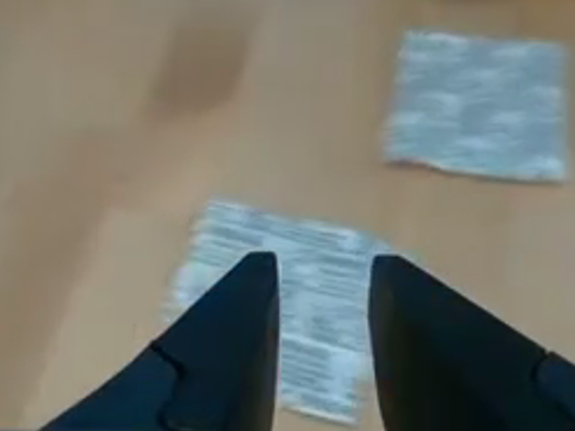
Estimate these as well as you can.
Operator: Verify: the spot at pixel column 271, row 61 has smaller depth from the camera than the spot at pixel column 345, row 392. Reply YES or NO.
Robot: NO
Operator: Is the spot at pixel column 215, row 378 set back farther from the camera than the spot at pixel column 147, row 110? Reply YES or NO.
Robot: NO
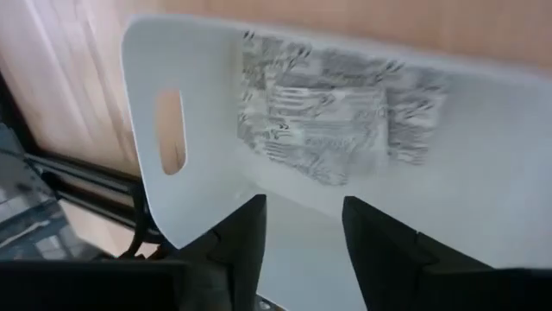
Operator: Verify: the silvery packet at column 323, row 113 has smaller depth from the camera than the spot at pixel column 272, row 180. Reply YES or NO.
Robot: YES
Operator: Is the spot at pixel column 275, row 197 set back farther from the camera than the spot at pixel column 442, row 39? Reply YES or NO.
Robot: YES
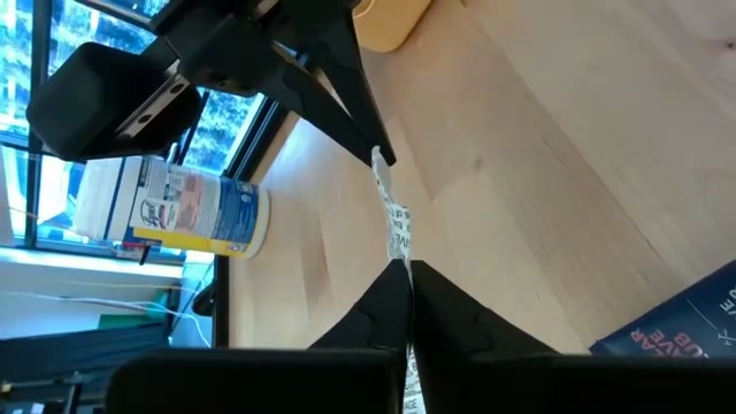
Operator: Verify: the spot at pixel column 205, row 305 has smaller depth from the camera than the spot at pixel column 55, row 309. Reply YES or NO.
Robot: YES
Operator: Is the spot at pixel column 107, row 152 set back farther from the camera than the spot at pixel column 503, row 285? Reply YES or NO.
Robot: NO
